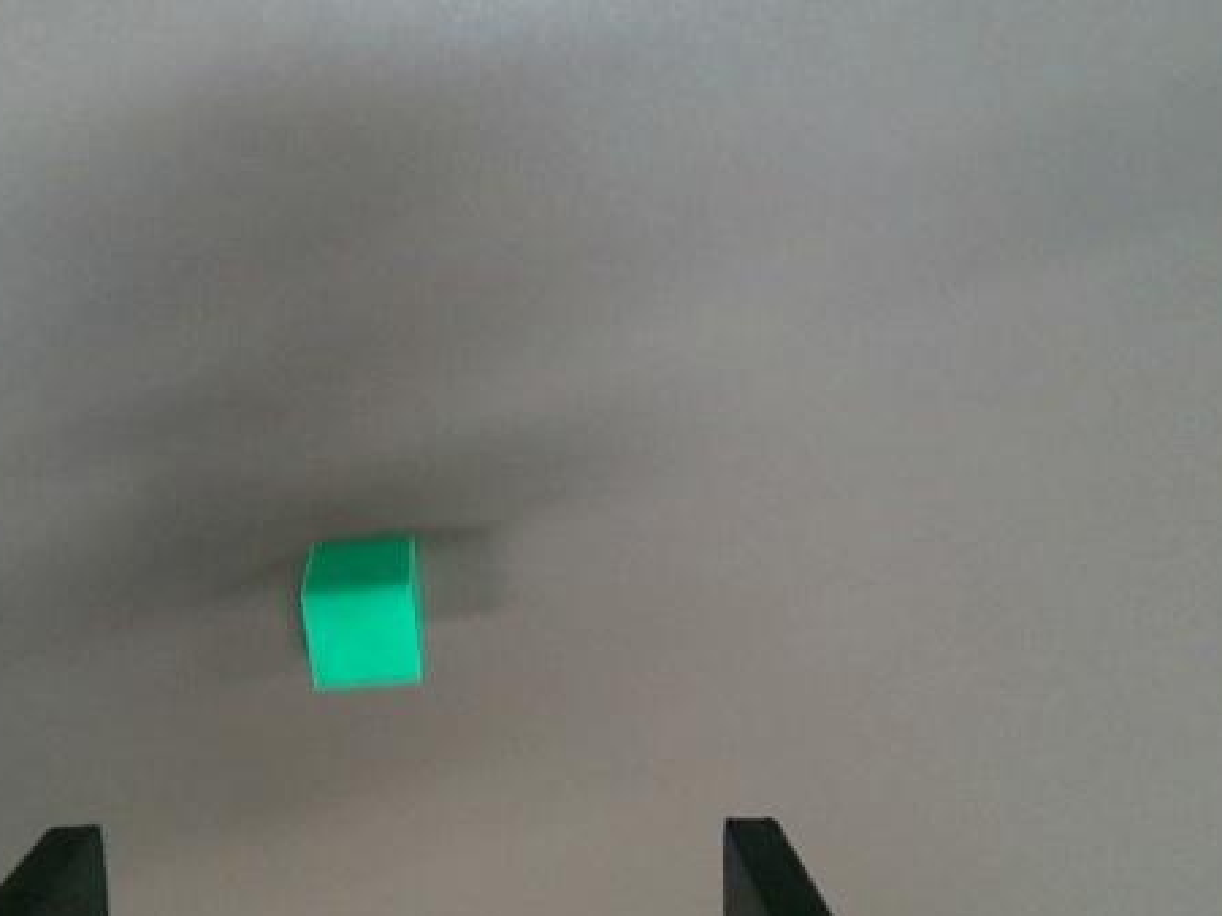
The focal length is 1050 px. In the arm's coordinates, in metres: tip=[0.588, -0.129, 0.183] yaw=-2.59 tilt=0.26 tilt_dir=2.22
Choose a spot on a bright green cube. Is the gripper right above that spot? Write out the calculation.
Bright green cube: at (364, 613)
Where the gripper would land: (431, 424)
Error right in the picture ≈ -0.022 m
Error up in the picture ≈ -0.052 m
Picture right, in the arm's axes = (cos(yaw), sin(yaw)) = (cos(-2.59), sin(-2.59)) = (-0.852, -0.524)
Picture up, in the arm's axes = (-sin(yaw), cos(yaw)) = (0.524, -0.852)
Move = error right × picture right + error up × picture up = -0.022 × (-0.852, -0.524) + (-0.052) × (0.524, -0.852) = (-0.009, 0.056) m
Target = tip + move = (0.588, -0.129) + (-0.009, 0.056) = (0.579, -0.073) m
Length of the move = √((-0.009)² + 0.056²) = 0.057 m
Lined up (within 0.02 m)? 0.057 ≥ 0.02, so no
